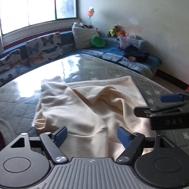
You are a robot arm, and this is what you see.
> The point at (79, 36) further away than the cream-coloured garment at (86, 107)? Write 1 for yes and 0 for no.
1
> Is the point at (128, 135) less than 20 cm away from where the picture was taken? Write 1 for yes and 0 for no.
1
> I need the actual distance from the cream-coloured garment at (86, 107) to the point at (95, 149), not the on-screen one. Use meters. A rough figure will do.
0.10 m
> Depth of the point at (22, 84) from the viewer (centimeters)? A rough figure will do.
36 cm
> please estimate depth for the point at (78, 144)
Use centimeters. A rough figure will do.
16 cm
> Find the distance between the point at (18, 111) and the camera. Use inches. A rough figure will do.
10 in
